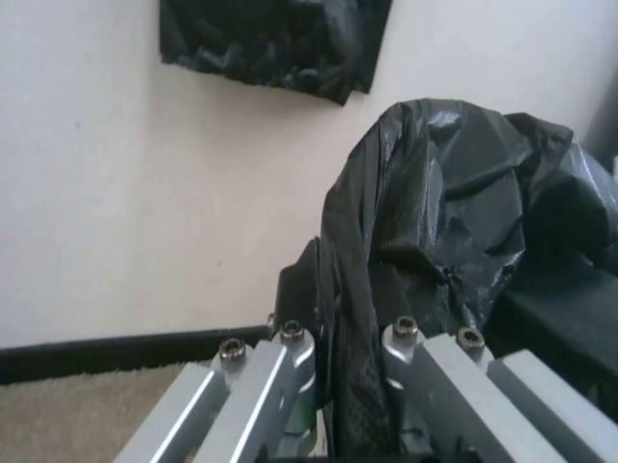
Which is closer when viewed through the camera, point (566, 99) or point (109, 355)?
point (109, 355)

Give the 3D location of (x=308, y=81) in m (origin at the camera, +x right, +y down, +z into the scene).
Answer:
(-0.002, -0.157, 0.431)

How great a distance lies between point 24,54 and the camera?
1.172ft

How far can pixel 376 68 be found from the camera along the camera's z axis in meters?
0.51

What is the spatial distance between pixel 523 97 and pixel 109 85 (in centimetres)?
72.7

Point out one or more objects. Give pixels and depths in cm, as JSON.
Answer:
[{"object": "bag", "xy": [450, 211], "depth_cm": 13.7}]

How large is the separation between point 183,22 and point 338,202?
0.29 meters

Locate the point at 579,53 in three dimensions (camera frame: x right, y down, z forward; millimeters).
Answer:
(543, -274, 628)

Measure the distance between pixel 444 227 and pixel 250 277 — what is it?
0.48m

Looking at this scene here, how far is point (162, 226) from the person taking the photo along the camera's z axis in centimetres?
49.2

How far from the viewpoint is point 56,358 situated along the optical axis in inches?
20.01

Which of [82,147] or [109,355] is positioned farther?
[109,355]

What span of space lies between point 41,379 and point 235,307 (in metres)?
0.32

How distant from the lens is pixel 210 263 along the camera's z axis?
0.55 metres

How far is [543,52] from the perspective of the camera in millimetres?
601

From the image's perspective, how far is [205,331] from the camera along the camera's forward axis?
1.967 ft

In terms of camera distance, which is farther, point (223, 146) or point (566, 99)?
point (566, 99)

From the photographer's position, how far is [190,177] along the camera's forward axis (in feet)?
1.56
